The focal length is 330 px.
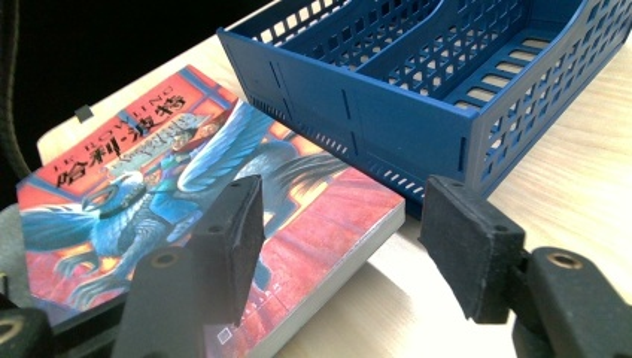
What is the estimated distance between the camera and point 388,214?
0.151m

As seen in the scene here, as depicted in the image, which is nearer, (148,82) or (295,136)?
(295,136)

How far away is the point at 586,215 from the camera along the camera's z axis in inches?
7.79

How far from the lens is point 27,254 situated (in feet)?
0.649

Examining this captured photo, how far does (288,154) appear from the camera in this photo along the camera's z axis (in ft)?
0.636

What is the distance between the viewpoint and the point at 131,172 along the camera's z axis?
0.225m

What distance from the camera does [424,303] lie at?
187 millimetres

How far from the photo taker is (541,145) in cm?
24.1

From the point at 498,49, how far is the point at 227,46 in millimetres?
265

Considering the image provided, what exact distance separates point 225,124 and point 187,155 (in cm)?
3.4

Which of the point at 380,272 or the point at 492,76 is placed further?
the point at 492,76

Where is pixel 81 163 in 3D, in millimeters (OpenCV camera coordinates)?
(-183, -12, 251)

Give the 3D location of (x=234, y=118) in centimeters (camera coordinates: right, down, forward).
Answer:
(-5.8, -4.3, 23.1)

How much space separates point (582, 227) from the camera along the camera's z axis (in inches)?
7.64

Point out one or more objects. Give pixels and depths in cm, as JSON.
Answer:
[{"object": "rack wall", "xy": [388, 118], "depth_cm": 19.2}, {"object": "red book", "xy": [149, 185], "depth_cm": 21.0}]

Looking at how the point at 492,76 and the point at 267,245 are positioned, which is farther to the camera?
the point at 492,76

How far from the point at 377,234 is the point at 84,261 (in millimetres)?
163

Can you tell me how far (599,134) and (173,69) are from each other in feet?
1.741
